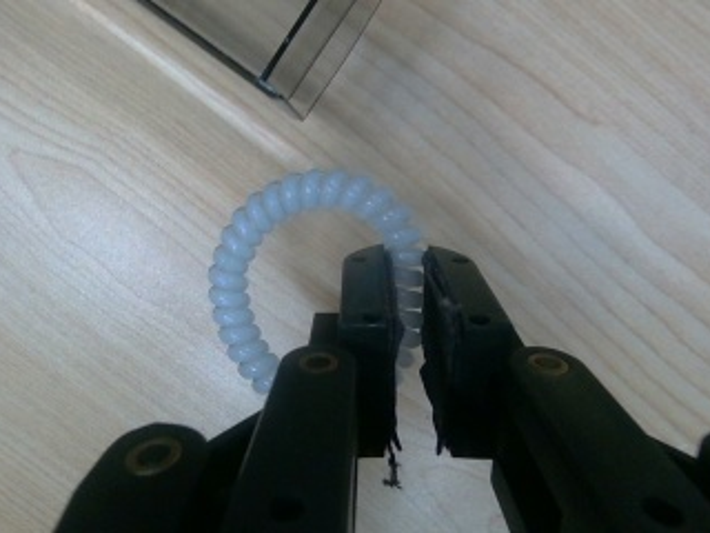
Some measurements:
Tell me the distance between the camera and the wooden table at (609, 165). Answer in millimeters.
165 mm from the camera.
Range to the spot at pixel (5, 207) in millimeters?
Approximately 159 mm.
Where along the depth axis is the spot at pixel (602, 178), counting from the camera in millimeters?
Roughly 165 mm.
So how far away from us is the spot at pixel (569, 205) in this picture in millimeters?
Maybe 165 mm.
Depth to the spot at pixel (526, 92), please. Answer in millimeters.
That's 163 mm.
